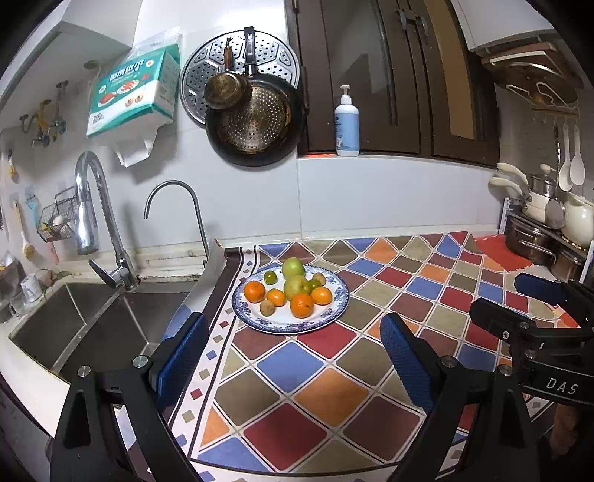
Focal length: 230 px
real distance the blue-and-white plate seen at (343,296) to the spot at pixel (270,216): 27.6 cm
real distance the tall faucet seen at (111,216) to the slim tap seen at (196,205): 26.4 cm
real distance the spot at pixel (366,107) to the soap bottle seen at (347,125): 12.6 cm
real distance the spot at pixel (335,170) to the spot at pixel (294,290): 30.8 cm
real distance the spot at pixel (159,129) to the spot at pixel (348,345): 63.4 cm
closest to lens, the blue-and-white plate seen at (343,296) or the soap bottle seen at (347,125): The blue-and-white plate
